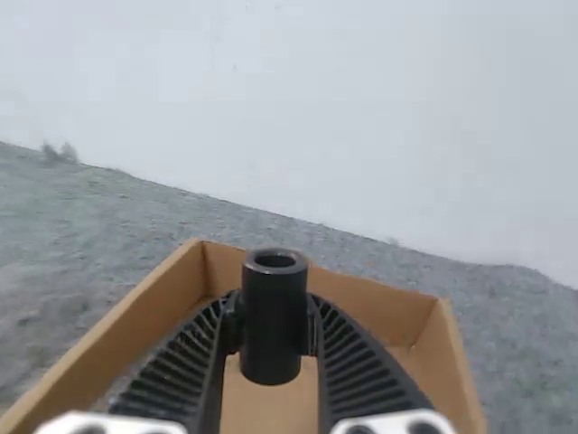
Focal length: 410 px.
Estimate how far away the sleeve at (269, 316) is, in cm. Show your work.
Real size ≈ 1.9 cm
Opposite edges: (243, 317), (307, 315)
Size in pixels = √((307 - 243)² + (317 - 315)²) = 64 px
Depth = focal length · real size / size in pixels = 410 · 1.9 / 64 = 12.2 cm
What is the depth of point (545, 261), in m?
0.38
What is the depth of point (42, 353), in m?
0.24
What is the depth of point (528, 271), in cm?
38.9
